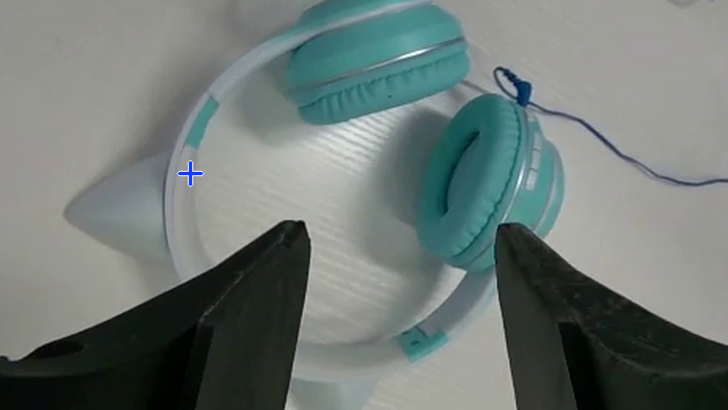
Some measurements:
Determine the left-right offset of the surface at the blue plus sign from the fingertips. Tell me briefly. 96 mm to the left, approximately.
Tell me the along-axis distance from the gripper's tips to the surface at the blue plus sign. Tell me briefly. About 86 mm.
